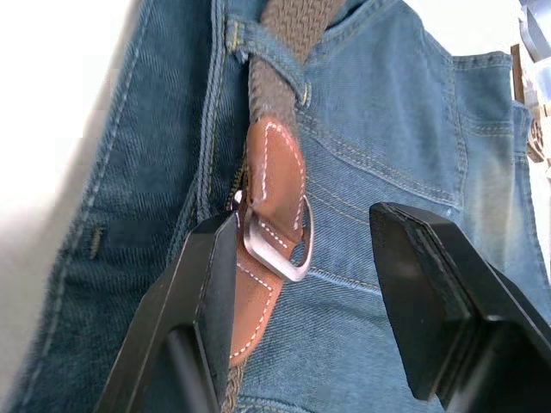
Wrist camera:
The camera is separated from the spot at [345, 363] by 15.4 centimetres.
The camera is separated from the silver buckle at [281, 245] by 11.5 centimetres.
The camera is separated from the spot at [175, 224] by 10.6 centimetres.
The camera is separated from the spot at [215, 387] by 7.0 centimetres.
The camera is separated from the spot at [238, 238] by 10.9 centimetres.
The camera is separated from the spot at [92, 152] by 10.2 centimetres.
